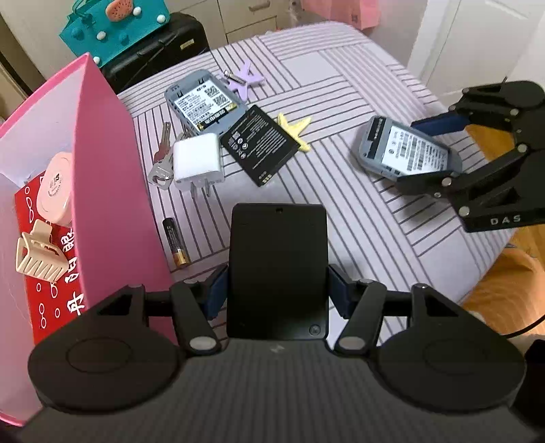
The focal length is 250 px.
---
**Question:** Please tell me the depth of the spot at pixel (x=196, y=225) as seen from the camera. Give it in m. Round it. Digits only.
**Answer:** 0.21

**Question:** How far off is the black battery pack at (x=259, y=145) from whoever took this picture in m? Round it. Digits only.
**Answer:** 0.21

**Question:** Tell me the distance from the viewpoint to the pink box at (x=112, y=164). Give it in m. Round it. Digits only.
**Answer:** 0.16

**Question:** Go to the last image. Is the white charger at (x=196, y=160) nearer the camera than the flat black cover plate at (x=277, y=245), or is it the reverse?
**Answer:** flat black cover plate

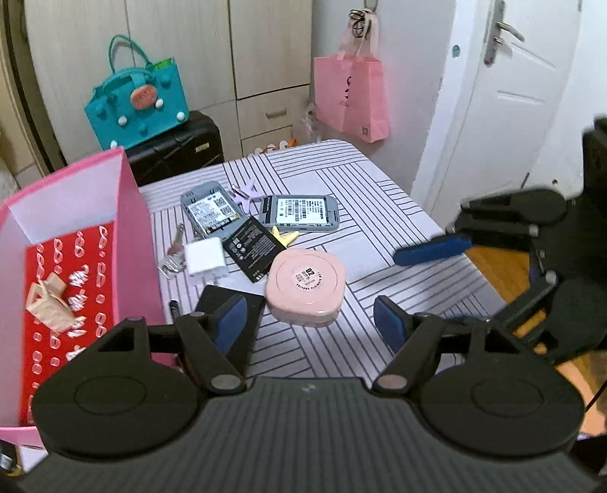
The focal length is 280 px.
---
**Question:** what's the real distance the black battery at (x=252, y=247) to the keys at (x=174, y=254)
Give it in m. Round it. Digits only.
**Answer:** 0.09

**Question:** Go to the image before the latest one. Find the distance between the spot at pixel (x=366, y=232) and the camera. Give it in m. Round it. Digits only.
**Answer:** 0.20

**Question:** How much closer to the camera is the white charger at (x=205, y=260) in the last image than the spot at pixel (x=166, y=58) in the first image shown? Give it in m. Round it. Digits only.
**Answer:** 0.34

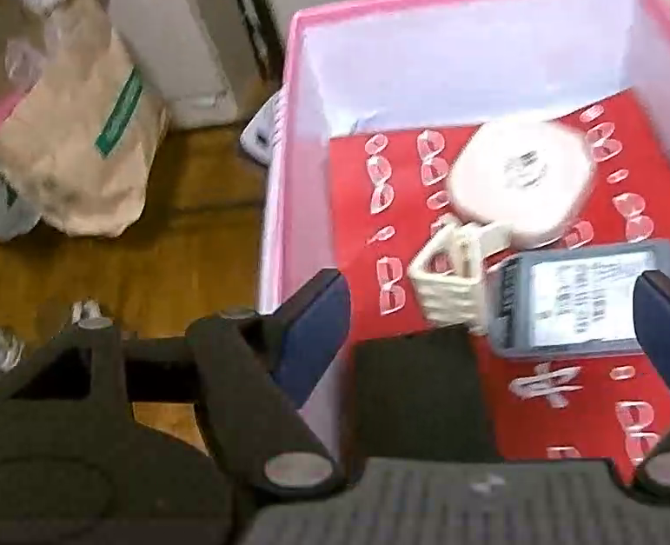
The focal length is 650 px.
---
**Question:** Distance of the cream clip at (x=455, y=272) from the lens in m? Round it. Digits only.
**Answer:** 0.30

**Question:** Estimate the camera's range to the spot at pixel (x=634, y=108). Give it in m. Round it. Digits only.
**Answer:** 0.36

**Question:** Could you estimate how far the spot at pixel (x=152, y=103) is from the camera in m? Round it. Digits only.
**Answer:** 1.16

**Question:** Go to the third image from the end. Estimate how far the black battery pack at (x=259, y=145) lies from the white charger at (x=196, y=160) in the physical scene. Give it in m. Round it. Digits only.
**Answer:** 0.05

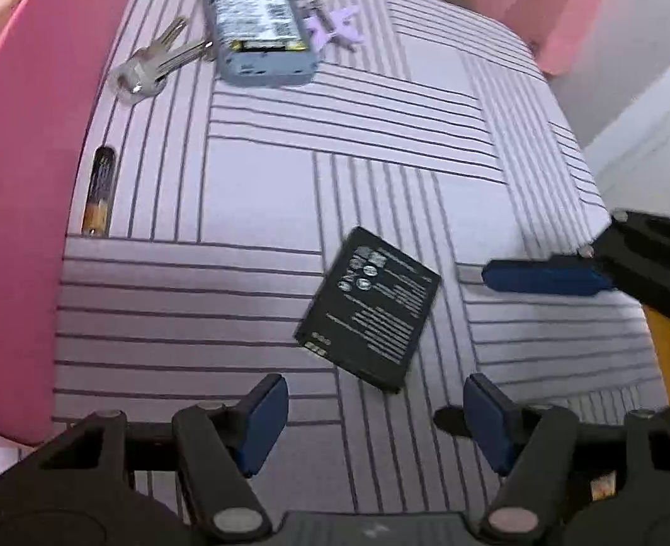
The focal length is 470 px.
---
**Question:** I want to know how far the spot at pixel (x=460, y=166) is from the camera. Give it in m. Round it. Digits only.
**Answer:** 0.27

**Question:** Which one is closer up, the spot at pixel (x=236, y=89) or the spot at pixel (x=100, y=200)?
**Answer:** spot at pixel (x=100, y=200)

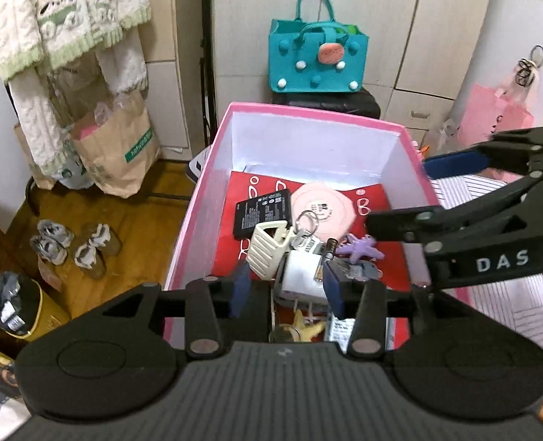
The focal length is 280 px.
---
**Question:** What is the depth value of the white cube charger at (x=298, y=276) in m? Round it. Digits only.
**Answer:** 0.24

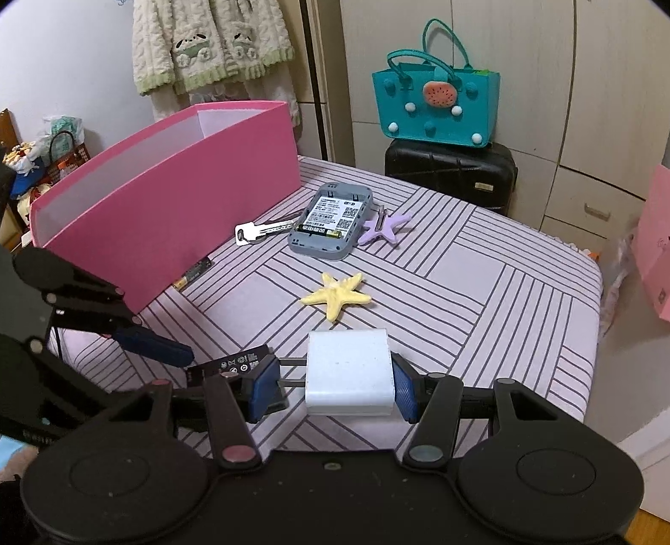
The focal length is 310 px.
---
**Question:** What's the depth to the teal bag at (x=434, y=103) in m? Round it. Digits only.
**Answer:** 0.66

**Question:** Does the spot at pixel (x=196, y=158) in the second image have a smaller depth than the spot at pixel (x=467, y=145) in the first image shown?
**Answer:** no

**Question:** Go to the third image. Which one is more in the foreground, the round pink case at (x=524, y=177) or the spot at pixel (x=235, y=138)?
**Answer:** round pink case at (x=524, y=177)

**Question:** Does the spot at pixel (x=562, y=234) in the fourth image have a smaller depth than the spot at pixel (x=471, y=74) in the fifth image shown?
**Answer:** yes

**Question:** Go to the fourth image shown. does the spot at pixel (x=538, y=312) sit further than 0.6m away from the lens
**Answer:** no

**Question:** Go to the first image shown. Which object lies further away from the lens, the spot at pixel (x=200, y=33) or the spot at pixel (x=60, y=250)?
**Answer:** spot at pixel (x=200, y=33)

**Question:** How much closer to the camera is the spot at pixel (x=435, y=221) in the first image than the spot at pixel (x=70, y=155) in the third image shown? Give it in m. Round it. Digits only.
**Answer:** 0.79

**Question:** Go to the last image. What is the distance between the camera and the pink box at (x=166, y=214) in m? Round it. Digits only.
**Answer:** 0.24

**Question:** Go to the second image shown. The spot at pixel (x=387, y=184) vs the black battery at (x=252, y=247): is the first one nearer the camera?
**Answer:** no

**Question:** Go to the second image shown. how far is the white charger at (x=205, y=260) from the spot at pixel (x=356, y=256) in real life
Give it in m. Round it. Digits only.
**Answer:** 0.16

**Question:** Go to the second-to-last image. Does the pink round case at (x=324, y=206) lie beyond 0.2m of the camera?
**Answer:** yes

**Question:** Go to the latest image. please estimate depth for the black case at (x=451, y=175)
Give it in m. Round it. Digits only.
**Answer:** 0.75

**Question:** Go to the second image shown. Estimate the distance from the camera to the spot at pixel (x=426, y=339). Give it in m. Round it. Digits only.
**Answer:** 0.08

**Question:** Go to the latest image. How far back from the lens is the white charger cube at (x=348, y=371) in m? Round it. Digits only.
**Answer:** 0.13

